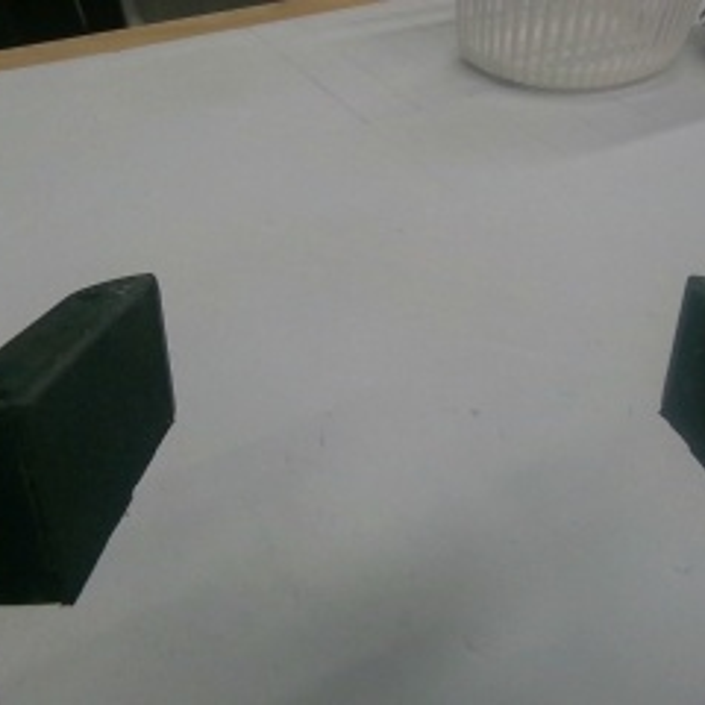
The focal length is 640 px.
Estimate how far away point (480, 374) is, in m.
0.18
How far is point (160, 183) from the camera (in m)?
0.26
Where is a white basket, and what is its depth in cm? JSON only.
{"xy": [544, 42], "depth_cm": 30.3}
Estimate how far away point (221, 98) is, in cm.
31.8
